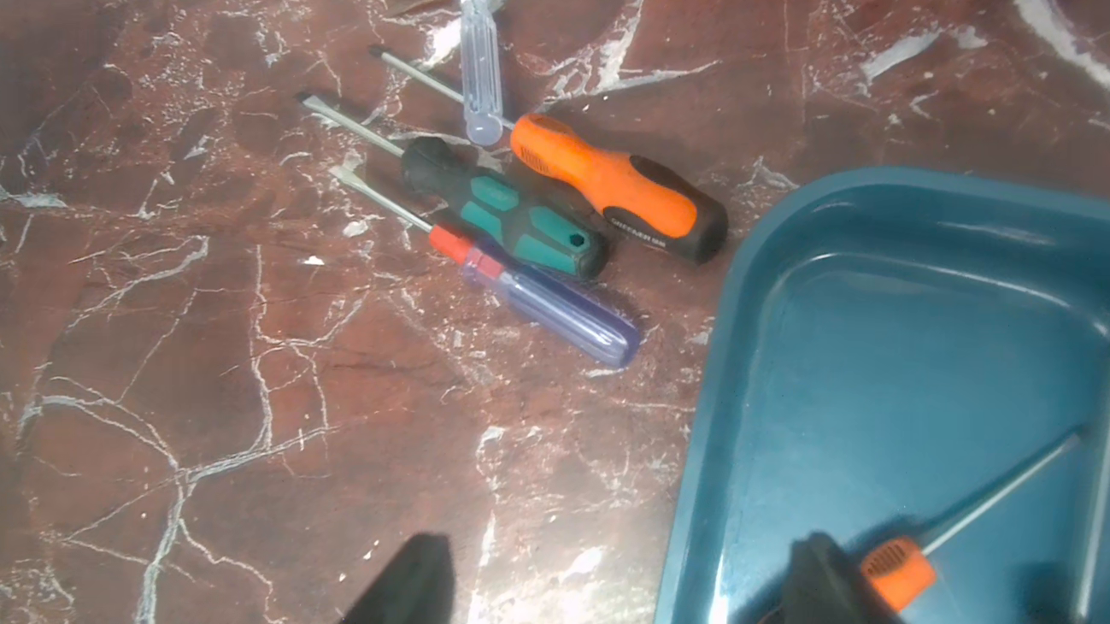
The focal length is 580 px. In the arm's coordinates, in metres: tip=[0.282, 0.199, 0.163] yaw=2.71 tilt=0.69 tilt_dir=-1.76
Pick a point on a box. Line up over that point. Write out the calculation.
Box: at (919, 369)
Where the gripper would land: (687, 441)
Gap right in the image ~ 0.090 m
Gap up in the image ~ 0.028 m
Image right, in the arm's axes = (cos(yaw), sin(yaw)) = (cos(2.71), sin(2.71)) = (-0.908, 0.418)
Image up, in the arm's axes = (-sin(yaw), cos(yaw)) = (-0.418, -0.908)
Move = gap right * image right + gap up * image up = 0.090 * (-0.908, 0.418) + 0.028 * (-0.418, -0.908) = (-0.093, 0.012) m
Goal = tip + move = (0.282, 0.199) + (-0.093, 0.012) = (0.189, 0.211) m
Length of the move = sqrt((-0.093)**2 + 0.012**2) = 0.094 m
Already lined up (within 0.02 m)? 0.094 >= 0.02, so no
